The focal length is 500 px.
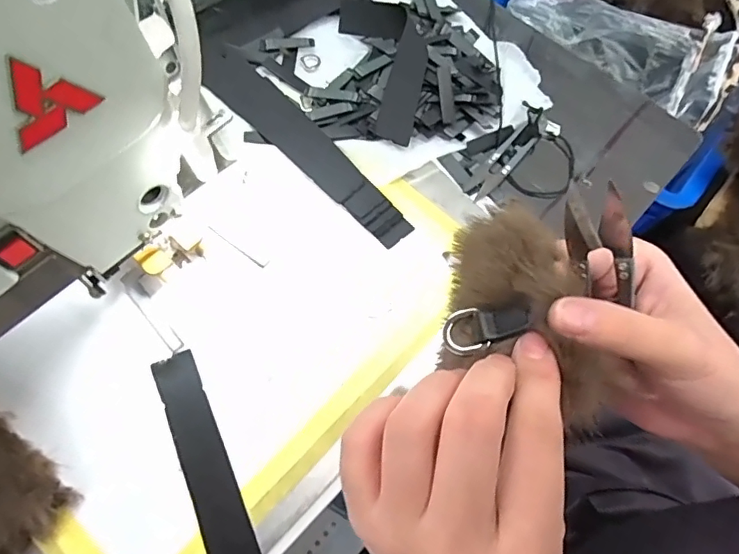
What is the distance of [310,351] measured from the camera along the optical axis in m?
0.364

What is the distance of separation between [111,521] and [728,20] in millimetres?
763

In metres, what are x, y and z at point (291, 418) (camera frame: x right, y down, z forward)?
(-0.054, 0.097, 0.345)

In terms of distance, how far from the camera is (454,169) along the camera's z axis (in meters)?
0.433

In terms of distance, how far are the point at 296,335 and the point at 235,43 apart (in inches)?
11.32

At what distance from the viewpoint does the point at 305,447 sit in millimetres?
339

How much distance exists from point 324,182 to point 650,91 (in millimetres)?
394

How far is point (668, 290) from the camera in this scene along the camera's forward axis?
0.666 feet

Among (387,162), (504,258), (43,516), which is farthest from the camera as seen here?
(387,162)

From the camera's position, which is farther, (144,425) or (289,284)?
(289,284)

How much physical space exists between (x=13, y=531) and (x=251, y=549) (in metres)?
0.143

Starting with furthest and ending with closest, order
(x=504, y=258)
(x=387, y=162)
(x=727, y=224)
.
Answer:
(x=727, y=224)
(x=387, y=162)
(x=504, y=258)

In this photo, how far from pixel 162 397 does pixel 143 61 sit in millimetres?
226

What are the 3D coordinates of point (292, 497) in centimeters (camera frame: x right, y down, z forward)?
(-5.0, 14.4, 32.8)

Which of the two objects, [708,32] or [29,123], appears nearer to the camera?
[29,123]

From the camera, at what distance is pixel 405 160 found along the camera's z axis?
425 millimetres

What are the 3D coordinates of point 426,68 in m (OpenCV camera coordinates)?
(0.052, -0.188, 0.453)

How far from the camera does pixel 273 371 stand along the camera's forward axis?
1.171ft

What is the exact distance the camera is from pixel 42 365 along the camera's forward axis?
35.5cm

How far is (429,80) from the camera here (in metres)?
0.448

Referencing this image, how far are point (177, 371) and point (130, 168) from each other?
0.157 m

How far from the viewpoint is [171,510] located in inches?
12.70

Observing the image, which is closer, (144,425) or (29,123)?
(29,123)
